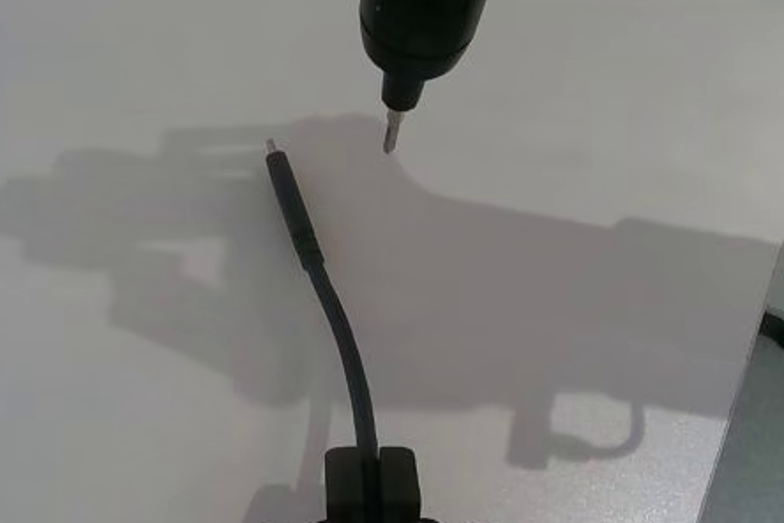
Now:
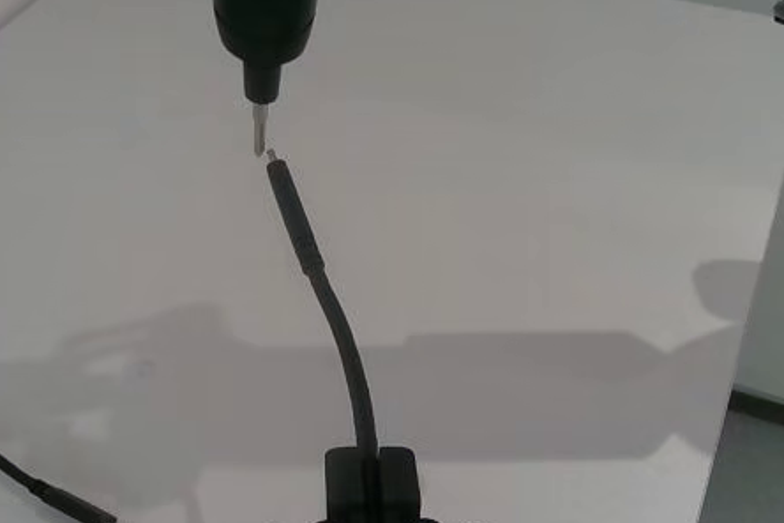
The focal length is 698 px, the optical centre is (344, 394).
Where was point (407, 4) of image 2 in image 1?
out of view
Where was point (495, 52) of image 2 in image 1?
out of view
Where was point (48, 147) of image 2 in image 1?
out of view
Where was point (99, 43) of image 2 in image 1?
out of view
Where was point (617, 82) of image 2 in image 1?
out of view
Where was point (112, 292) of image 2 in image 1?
out of view
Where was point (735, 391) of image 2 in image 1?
hidden
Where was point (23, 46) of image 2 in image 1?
out of view
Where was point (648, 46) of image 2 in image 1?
out of view
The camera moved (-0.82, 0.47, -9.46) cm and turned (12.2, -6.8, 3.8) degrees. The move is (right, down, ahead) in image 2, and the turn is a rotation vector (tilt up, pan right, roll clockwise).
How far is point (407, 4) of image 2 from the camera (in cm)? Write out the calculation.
Match in image 1: out of view, so can't triangulate
Estimated depth ≈ 49.2 cm
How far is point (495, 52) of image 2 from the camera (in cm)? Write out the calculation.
Match in image 1: out of view, so can't triangulate
Estimated depth ≈ 44.9 cm
